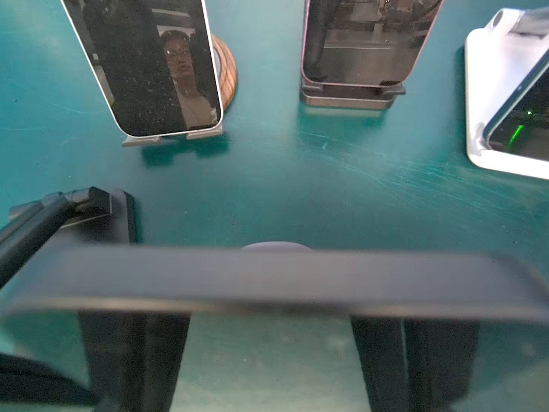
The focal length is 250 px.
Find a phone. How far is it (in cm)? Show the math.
Pixel: (147, 42)
Edge pixels: (93, 71), (212, 52)
Span in pixels = √((212 − 93)² + (71 − 52)²) = 121 px
Real span ≈ 7.2 cm
Distance = focal length × real span / span in pixels = 250 × 7.2 / 121 = 14.9 cm
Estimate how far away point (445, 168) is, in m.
0.173
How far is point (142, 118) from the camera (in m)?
0.168
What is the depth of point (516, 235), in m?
0.157
